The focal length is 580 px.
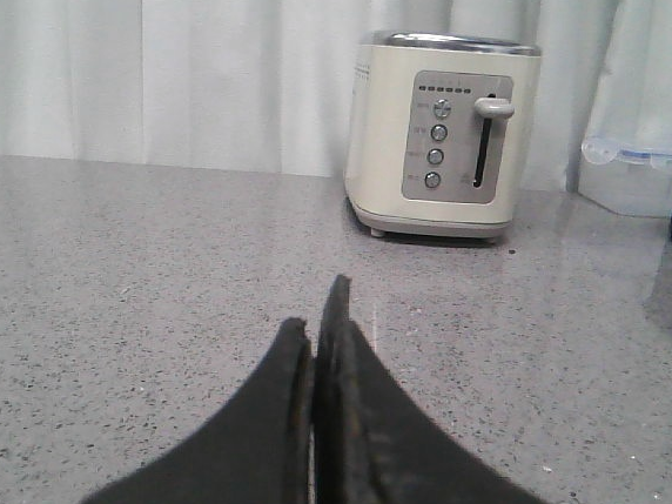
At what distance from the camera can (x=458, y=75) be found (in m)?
0.47

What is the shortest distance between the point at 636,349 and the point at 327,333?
1.069ft

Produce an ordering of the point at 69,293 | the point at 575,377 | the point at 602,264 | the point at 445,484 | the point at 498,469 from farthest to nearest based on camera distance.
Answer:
the point at 602,264 → the point at 69,293 → the point at 575,377 → the point at 498,469 → the point at 445,484

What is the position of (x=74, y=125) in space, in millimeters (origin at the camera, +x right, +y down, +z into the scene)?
(-329, -160, 722)

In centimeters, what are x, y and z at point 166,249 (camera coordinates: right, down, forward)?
(-13.8, -0.2, 47.1)

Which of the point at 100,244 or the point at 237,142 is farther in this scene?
the point at 237,142

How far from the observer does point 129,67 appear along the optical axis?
0.70 metres

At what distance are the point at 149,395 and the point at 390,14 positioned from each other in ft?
1.87

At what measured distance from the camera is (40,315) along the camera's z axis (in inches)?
13.86

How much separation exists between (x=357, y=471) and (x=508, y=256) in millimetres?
474

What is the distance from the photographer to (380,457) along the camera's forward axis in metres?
0.07

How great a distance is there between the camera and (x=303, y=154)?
2.477ft

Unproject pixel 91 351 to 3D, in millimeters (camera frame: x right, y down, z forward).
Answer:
(-133, 54, 317)

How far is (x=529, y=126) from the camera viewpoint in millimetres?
502

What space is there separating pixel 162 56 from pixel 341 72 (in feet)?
0.72

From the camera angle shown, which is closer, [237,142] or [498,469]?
[498,469]

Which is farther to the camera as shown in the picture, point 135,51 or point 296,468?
point 135,51

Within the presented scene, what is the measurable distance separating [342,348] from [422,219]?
41.9 cm

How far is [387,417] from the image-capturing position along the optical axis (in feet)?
0.26

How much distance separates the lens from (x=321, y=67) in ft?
2.35

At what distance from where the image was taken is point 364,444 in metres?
0.07

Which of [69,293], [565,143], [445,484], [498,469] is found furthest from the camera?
[565,143]

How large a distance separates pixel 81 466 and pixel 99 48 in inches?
23.27
